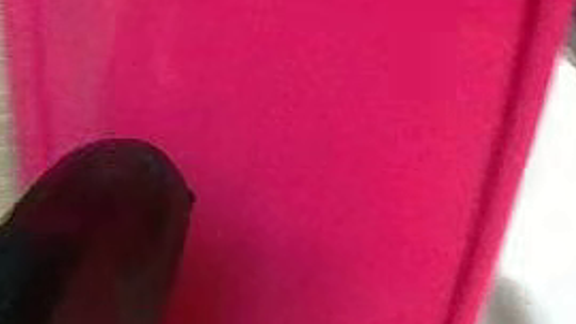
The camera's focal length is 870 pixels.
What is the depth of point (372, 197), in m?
0.112
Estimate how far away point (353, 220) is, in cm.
11.4
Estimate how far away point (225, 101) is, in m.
0.104
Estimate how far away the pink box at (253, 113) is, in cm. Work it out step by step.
Actual size ≈ 6.3 cm
Edges: (10, 85), (529, 145)
Apparent size = √((529 - 10)² + (145 - 85)²) = 522 px
Depth = focal length × actual size / apparent size = 870 × 6.3 / 522 = 10.5 cm
